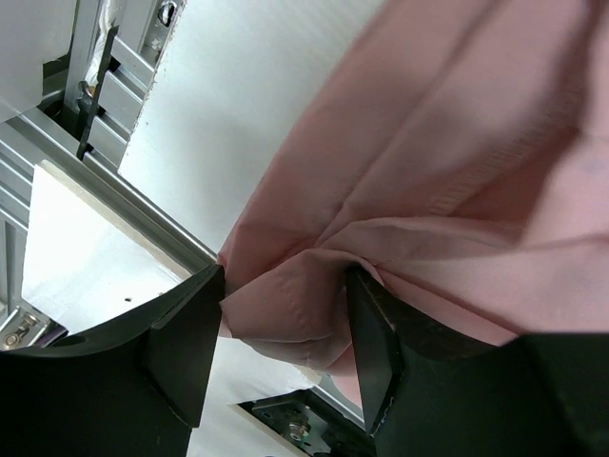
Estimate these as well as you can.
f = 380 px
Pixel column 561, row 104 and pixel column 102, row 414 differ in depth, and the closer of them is pixel column 102, row 414.
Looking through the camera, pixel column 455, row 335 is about 80 mm away.
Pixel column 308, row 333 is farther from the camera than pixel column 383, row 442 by 54 mm.
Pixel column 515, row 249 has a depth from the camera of 115 mm.
